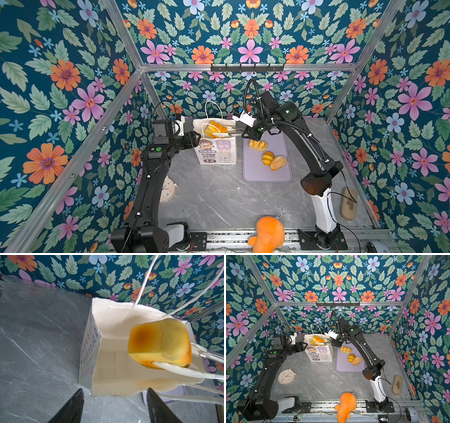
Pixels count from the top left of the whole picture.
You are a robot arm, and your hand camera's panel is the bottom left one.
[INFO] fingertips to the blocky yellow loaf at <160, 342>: 8.4 centimetres
